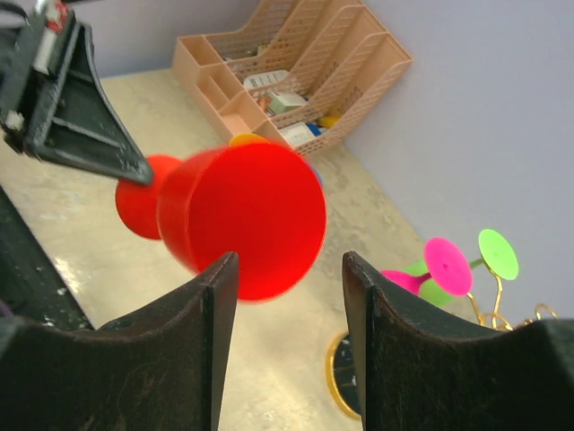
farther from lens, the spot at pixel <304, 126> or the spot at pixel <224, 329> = the spot at pixel <304, 126>
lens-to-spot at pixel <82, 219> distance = 555 millimeters
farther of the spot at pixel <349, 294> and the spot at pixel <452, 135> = the spot at pixel <452, 135>
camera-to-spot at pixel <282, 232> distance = 198 millimeters
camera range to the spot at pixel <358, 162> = 932 millimeters
